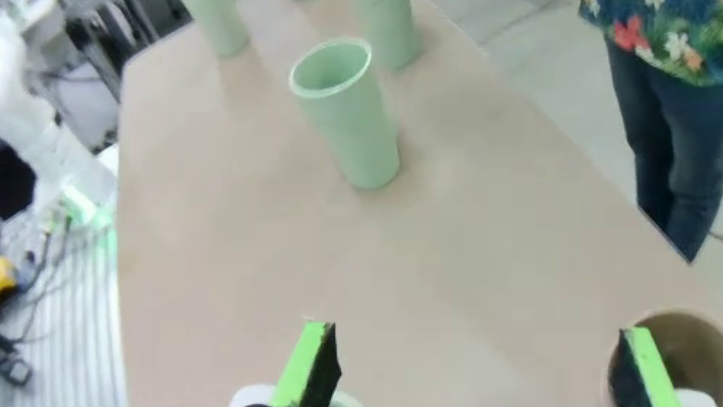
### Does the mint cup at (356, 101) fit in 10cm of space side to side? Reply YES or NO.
YES.

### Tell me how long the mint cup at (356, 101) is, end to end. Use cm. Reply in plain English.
Measured end to end, the mint cup at (356, 101) is approximately 17.2cm.

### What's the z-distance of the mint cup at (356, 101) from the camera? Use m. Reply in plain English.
The camera sees the mint cup at (356, 101) at a depth of 0.507m.

